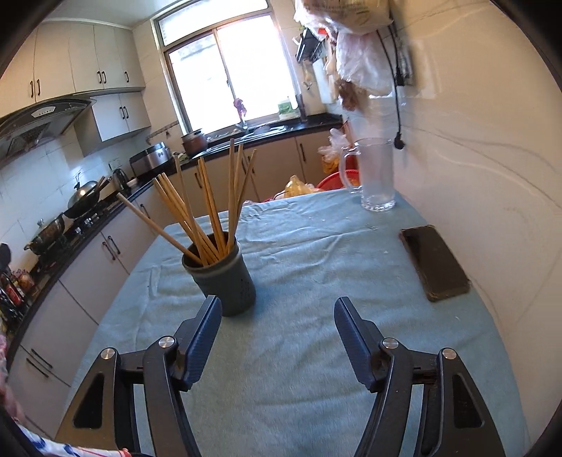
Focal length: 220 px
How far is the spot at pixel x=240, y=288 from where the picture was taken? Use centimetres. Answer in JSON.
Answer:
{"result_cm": 29.1}
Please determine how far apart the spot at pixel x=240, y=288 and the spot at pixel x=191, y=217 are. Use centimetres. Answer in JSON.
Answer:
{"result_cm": 12.5}
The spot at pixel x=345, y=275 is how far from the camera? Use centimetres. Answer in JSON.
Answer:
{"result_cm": 31.7}
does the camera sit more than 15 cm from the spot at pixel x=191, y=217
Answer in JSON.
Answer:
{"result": true}
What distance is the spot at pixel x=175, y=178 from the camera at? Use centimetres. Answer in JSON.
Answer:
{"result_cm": 150.2}
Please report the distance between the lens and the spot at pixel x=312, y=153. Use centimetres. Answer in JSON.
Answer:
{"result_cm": 136.9}
